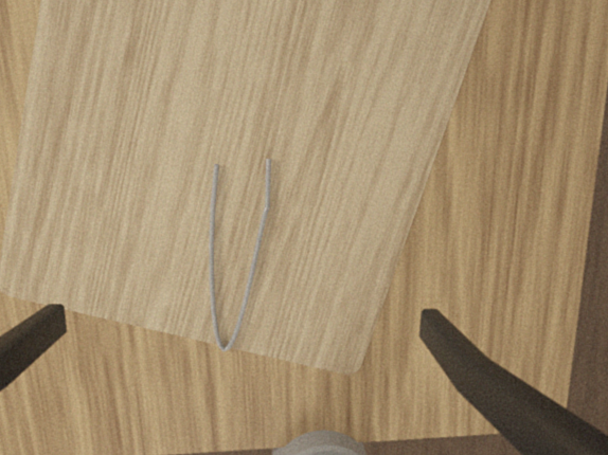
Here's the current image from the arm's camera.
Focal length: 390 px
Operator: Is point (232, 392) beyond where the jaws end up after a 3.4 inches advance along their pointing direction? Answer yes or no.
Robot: Yes
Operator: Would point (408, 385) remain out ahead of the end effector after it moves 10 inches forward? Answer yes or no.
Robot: No
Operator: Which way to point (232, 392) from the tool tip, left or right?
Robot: Left
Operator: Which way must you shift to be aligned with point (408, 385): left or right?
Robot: Right
